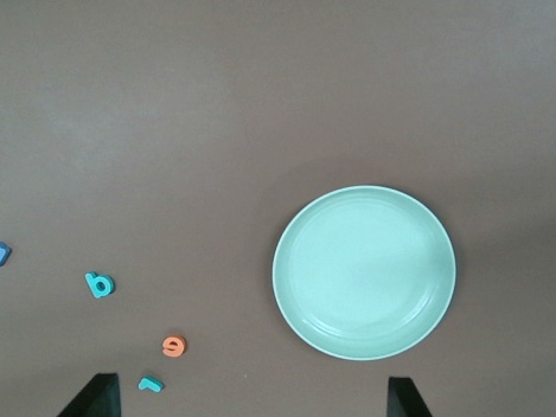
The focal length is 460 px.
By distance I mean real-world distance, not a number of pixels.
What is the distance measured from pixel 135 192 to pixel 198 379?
0.781 ft

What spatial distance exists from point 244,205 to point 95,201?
0.564 feet

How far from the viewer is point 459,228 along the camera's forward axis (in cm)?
50.4

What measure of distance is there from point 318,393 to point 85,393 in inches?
18.12

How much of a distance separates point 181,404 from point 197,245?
20.5 cm

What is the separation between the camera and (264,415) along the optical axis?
558 millimetres

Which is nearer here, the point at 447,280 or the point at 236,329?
the point at 447,280

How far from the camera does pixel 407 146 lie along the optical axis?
0.495 m

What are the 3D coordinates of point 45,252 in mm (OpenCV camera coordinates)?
(-273, 53, 542)

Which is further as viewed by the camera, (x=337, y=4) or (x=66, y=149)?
(x=66, y=149)

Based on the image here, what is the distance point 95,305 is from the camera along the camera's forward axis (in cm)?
54.8

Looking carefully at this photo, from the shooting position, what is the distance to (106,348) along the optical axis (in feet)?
1.827

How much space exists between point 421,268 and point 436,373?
134mm

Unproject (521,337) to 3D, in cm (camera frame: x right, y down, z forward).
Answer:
(28.2, 14.9, 51.8)

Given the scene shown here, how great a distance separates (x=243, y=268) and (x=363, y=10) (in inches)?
12.11

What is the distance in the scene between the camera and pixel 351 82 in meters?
0.488

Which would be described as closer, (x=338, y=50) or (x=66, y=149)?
(x=338, y=50)

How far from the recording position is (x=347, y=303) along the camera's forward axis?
20.65 inches

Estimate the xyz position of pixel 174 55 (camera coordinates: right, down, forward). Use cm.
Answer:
(-11.0, -16.4, 49.6)

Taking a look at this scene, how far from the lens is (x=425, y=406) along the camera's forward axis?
12.3 cm

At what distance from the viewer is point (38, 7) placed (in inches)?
19.64
